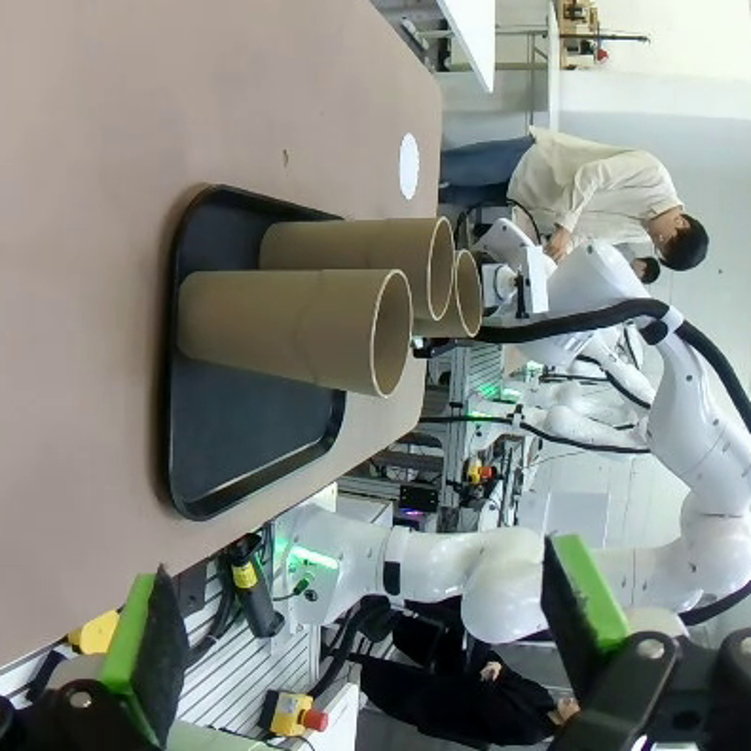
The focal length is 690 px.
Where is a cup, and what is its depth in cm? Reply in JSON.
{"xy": [334, 329], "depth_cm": 42.6}
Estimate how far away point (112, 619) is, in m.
0.613
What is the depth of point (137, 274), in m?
0.445
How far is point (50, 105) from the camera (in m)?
0.351
